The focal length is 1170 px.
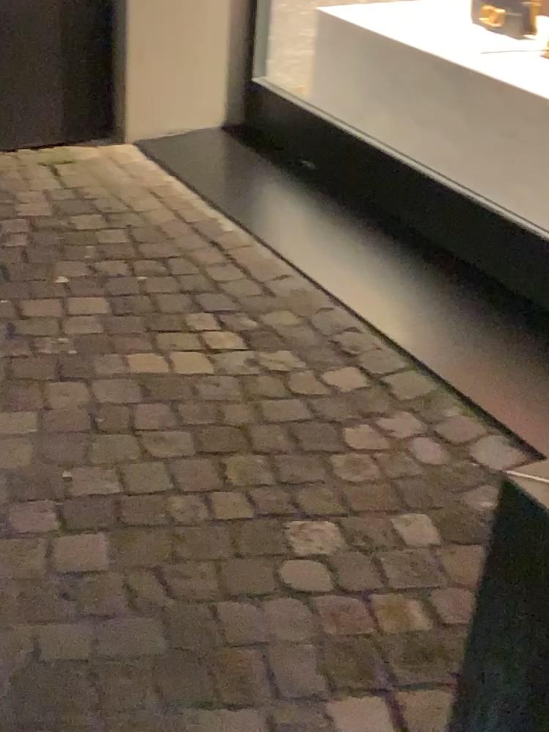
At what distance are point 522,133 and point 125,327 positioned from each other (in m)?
1.20

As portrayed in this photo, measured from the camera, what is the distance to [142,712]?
1.69 metres

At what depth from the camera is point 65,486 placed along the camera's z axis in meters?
2.15

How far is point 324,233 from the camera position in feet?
10.7

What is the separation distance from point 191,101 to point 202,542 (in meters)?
2.26

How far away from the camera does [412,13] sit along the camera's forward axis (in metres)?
3.78

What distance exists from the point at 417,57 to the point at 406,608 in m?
1.94

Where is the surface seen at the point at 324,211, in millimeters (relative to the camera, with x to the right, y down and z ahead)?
(147, -458, 3443)

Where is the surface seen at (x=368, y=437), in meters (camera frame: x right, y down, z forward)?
(0.19, 0.14, 2.40)

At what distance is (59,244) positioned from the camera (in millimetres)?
3137

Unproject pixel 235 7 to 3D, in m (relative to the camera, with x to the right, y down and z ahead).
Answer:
(-0.13, -1.22, 3.90)

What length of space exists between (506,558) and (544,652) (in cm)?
11

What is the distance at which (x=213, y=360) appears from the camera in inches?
104

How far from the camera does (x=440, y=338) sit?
2757 mm

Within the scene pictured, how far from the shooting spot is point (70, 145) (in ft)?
12.7

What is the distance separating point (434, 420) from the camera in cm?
247
